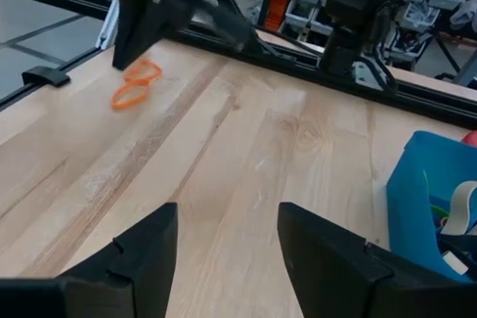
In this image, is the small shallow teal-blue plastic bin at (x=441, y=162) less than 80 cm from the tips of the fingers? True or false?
true
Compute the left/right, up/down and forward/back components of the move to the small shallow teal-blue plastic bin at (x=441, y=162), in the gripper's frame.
25.2 cm to the right, 6.5 cm down, 21.9 cm forward
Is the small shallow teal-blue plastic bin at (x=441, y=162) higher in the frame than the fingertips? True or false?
true
